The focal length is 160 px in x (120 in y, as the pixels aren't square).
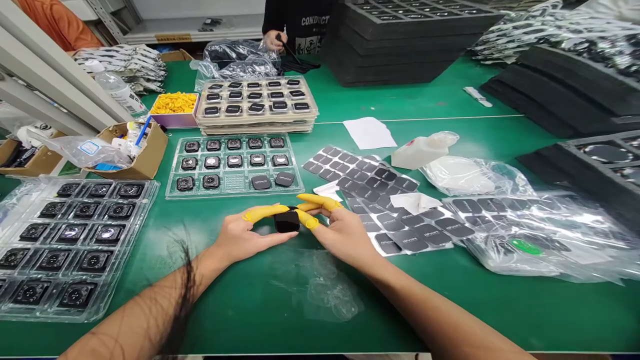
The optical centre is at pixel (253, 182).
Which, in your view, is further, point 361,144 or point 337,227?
point 361,144

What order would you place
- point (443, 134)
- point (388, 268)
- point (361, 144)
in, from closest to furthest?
point (388, 268)
point (443, 134)
point (361, 144)

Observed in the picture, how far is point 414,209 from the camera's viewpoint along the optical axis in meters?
0.321

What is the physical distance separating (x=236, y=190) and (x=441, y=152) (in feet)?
1.385

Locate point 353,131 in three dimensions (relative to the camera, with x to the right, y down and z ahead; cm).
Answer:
(27.6, -18.9, 44.1)

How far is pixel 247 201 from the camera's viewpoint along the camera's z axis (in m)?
0.344

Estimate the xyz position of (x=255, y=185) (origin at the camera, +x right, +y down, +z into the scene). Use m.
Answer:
(0.005, 0.008, 0.353)

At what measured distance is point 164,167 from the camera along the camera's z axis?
0.391 metres

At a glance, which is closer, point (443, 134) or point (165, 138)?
point (443, 134)

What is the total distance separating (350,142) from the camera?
0.427 metres

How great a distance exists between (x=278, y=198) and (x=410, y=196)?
27.3 cm

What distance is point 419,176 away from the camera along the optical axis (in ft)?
1.198

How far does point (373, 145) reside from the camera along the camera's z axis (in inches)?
16.25

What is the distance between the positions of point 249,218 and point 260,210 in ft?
0.071

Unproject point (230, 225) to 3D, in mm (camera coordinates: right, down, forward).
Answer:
(-32, 79, 227)

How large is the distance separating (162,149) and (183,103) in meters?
0.173

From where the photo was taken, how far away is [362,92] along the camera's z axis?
0.551m

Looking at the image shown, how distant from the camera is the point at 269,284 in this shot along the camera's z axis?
261 millimetres

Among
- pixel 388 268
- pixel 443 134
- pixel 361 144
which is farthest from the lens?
pixel 361 144

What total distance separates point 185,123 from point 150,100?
0.222 metres

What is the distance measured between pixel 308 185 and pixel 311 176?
0.110ft

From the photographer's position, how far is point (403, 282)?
7.70 inches

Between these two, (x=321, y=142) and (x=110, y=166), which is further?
(x=321, y=142)
